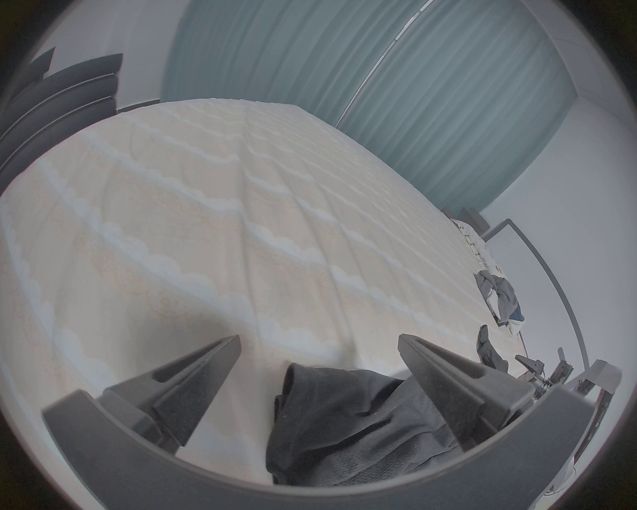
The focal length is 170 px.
The z-distance from the camera to the spot at (327, 325) is 128 mm.
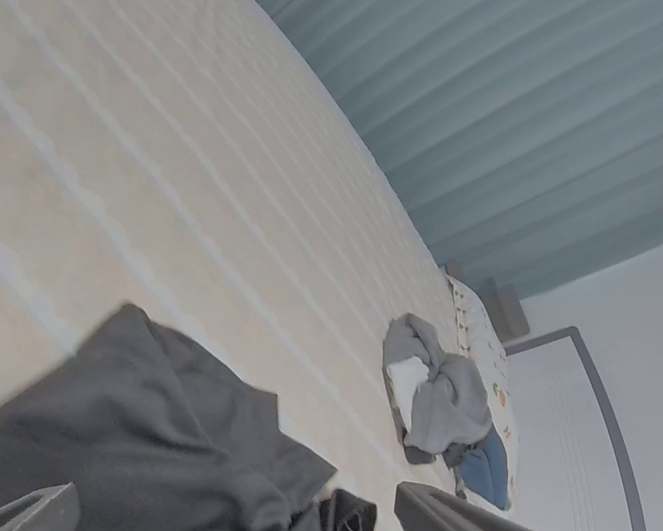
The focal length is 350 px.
The z-distance from the camera to the spot at (130, 164) is 248 mm.
